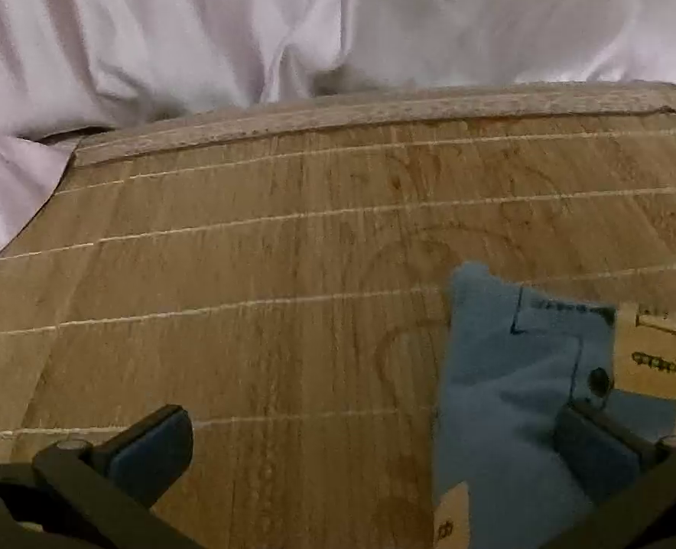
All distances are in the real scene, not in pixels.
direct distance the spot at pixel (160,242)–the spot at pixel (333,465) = 6.5 inches
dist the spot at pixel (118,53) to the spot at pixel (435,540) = 15.1 inches
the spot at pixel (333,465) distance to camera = 7.4 inches
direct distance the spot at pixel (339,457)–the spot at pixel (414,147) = 8.4 inches
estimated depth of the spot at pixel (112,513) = 2.9 inches
